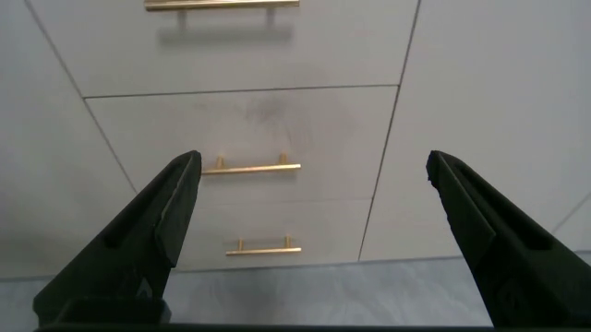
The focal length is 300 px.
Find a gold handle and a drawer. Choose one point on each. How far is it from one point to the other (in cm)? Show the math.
Gold handle: pixel (271, 250), depth ≈ 65.9 cm
Drawer: pixel (331, 42), depth ≈ 36.9 cm
Difference in the image plane ≈ 34.9 cm
Depth difference = 65.9 - 36.9 = 29.0 cm
Straight-line distance = sqrt(difference in the image plane^2 + depth difference^2) = sqrt(34.9^2 + 29.0^2) = 45.4 cm
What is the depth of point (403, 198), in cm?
61.0
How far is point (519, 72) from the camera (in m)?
0.419
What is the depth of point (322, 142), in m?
0.483
